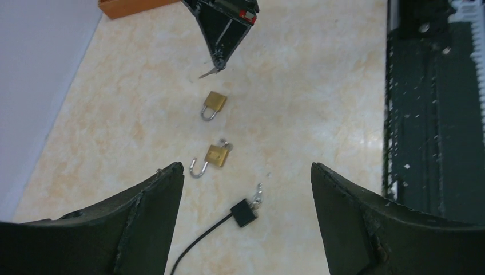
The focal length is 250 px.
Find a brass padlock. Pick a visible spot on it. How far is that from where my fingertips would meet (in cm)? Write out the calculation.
Where the fingertips would meet: at (246, 169), depth: about 14.9 cm
Brass padlock: at (214, 102), depth: about 46.3 cm
Ahead = object depth - fingertip depth = 46.3 - 14.9 = 31.4 cm
Right of the fingertips: about -5.9 cm
Down from the fingertips: about -8.4 cm
Straight-line distance = sqrt(ahead^2 + right^2 + down^2) = sqrt(31.4^2 + (-5.9)^2 + (-8.4)^2) = 33.0 cm
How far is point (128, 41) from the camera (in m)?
0.61
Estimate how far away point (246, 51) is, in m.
0.50
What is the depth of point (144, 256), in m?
0.09
